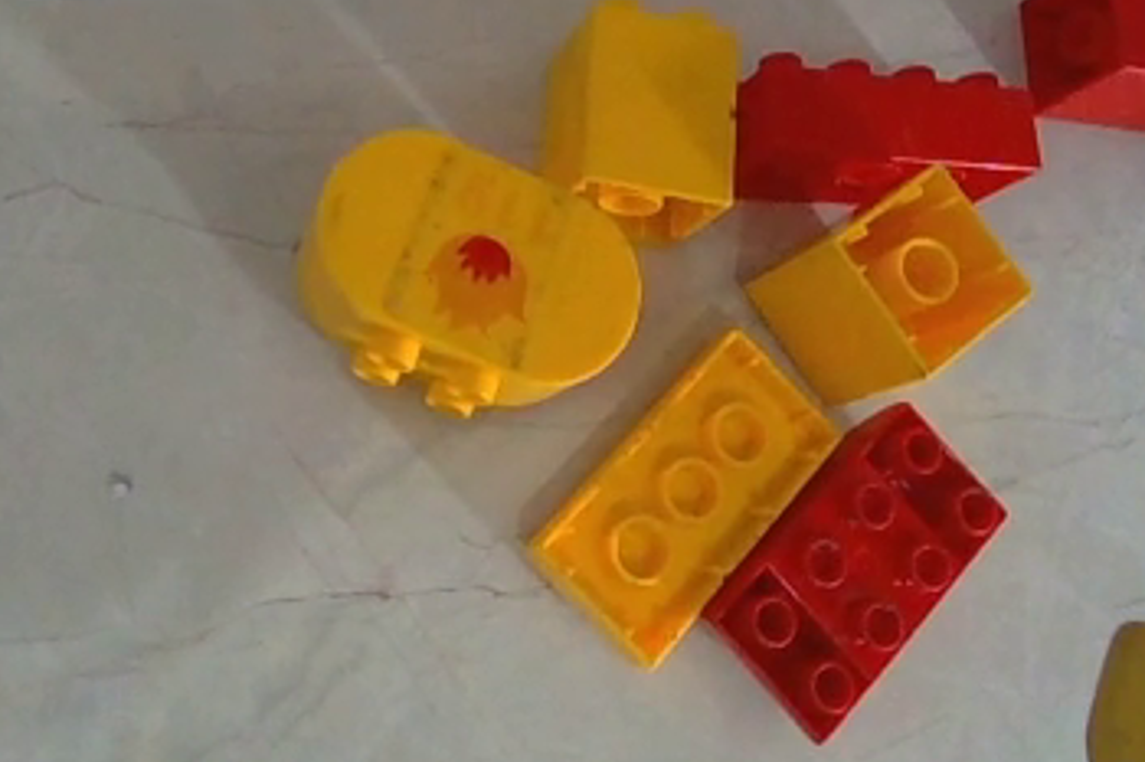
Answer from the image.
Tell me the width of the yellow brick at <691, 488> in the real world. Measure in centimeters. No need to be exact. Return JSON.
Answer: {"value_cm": 3}
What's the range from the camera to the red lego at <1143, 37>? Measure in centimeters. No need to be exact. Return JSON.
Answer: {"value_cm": 29}
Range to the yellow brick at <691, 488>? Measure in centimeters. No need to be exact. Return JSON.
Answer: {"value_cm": 26}
